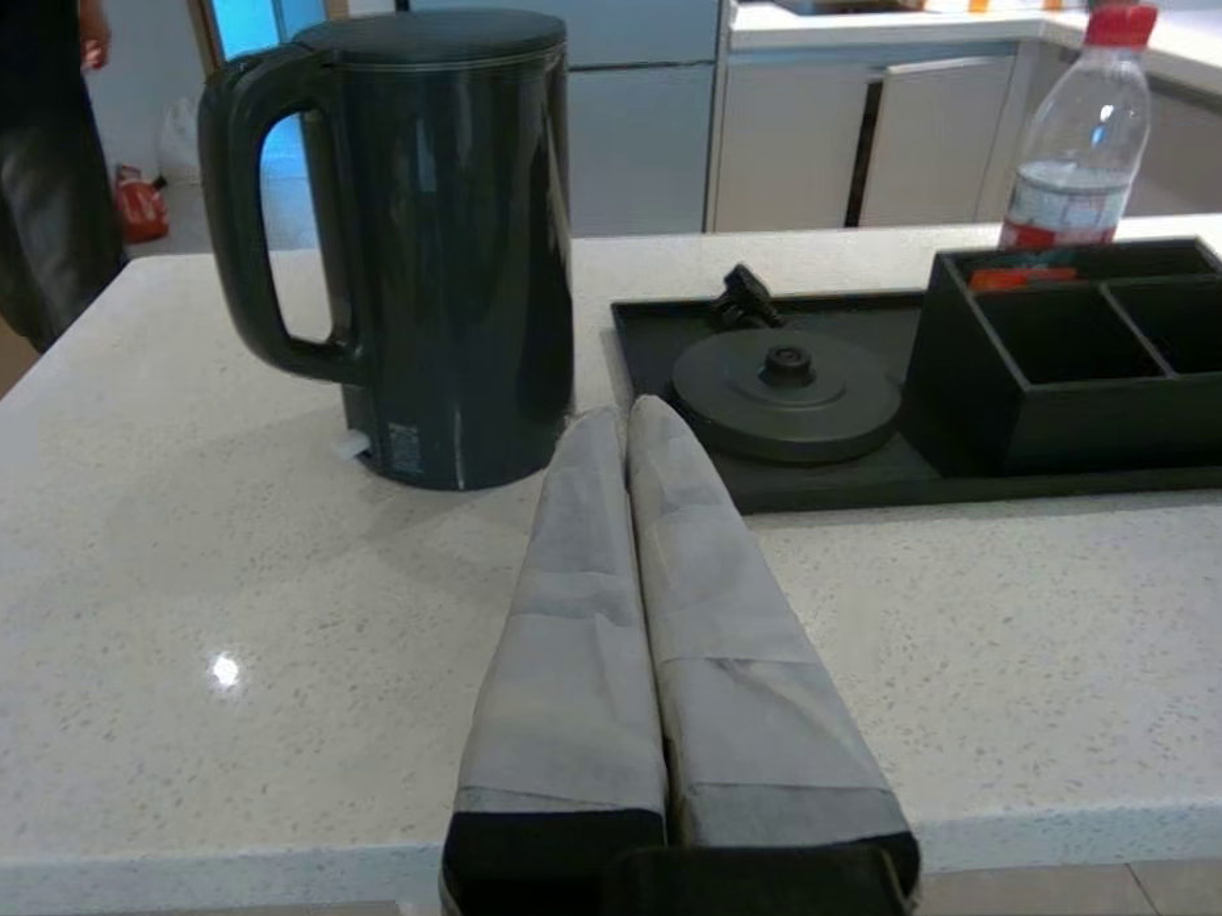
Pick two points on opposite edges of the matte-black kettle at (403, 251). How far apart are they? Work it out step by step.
Physical span ≈ 17.1 cm
Endpoints: (216, 256), (568, 247)
Span in the image = √((568 - 216)² + (256 - 247)²) = 352 px
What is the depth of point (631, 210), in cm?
190.9
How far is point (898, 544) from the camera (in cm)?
43.9
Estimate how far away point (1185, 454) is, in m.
0.460
